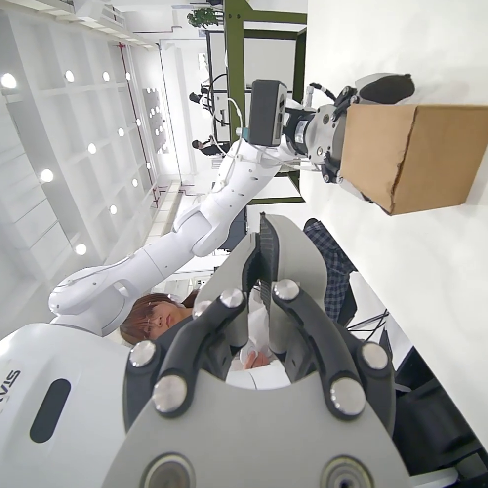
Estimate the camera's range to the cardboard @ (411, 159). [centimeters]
16.8
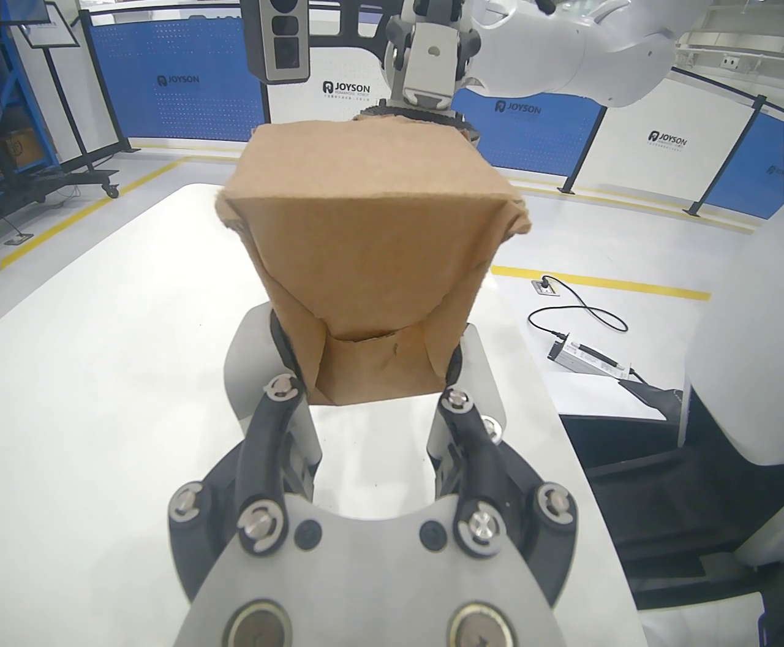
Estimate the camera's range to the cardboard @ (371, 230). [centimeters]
6.5
